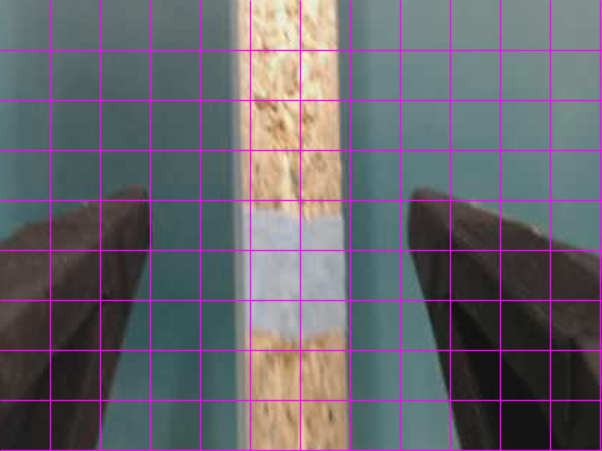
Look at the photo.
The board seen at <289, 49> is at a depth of 14.4 cm.
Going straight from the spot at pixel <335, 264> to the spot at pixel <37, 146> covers 7.9 cm.
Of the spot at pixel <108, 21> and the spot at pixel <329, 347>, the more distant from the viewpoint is the spot at pixel <108, 21>.
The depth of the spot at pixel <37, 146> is 19.1 cm.
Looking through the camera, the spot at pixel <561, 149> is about 20.2 cm away.
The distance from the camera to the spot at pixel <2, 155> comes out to 19.0 cm.
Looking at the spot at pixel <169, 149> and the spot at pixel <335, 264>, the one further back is the spot at pixel <169, 149>.
